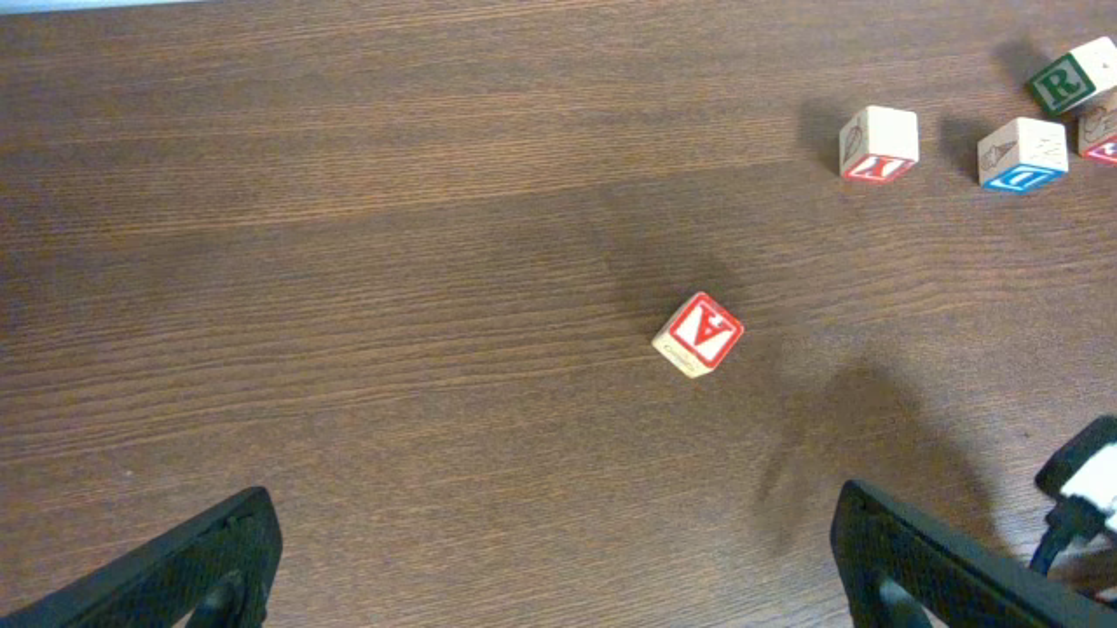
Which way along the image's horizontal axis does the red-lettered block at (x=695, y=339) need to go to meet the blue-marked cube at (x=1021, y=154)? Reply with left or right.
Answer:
Right
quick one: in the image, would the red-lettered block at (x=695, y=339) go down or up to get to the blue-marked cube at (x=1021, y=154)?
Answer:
Up
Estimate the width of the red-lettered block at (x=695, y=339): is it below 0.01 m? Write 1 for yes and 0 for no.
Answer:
0
